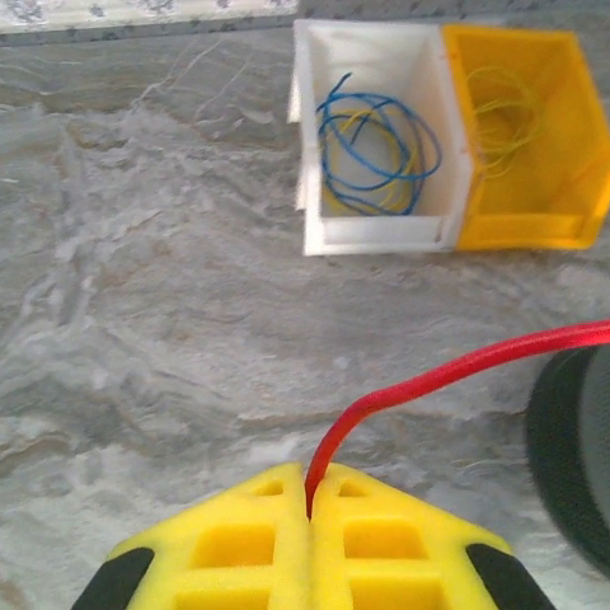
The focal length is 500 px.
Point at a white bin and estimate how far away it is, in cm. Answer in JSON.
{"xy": [397, 60], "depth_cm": 42.5}
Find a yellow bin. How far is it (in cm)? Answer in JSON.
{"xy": [547, 197], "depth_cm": 44.8}
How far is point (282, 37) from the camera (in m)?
0.487
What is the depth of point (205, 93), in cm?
45.5
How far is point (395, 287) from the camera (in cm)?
41.0
